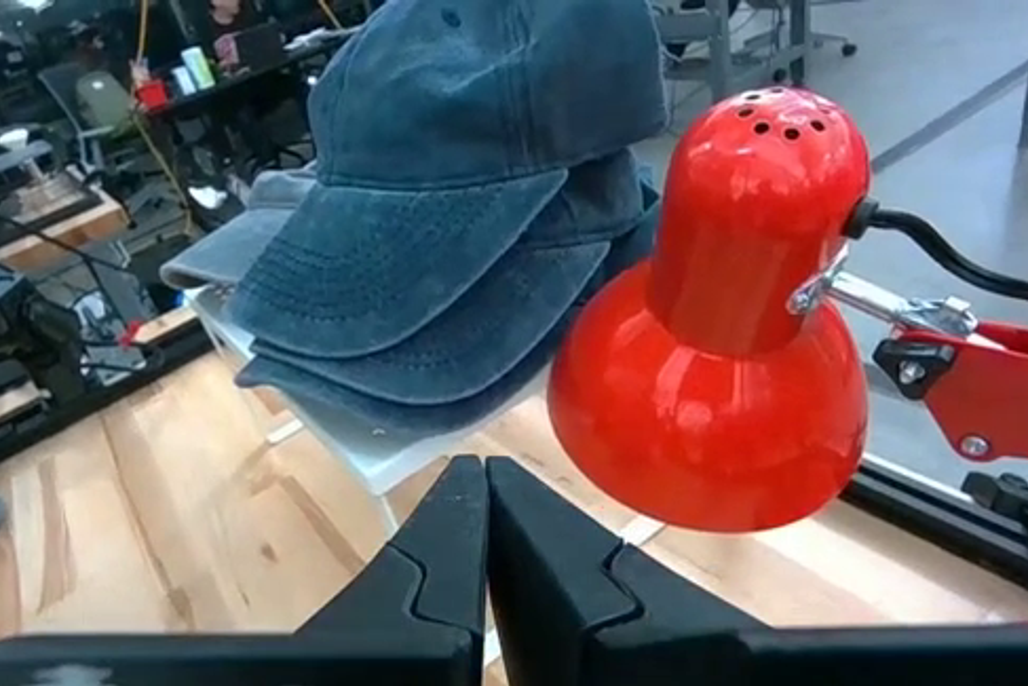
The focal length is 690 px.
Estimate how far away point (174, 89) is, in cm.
431.4
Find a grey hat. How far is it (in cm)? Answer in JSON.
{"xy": [212, 264], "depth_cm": 40.5}
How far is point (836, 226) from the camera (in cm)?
20.6
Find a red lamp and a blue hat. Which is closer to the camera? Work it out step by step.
Red lamp: pixel (710, 383), depth ≈ 23.7 cm
Blue hat: pixel (395, 418), depth ≈ 27.2 cm
Compare the depths: 23.7 < 27.2
Closer to the camera: red lamp
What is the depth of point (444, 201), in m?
0.274
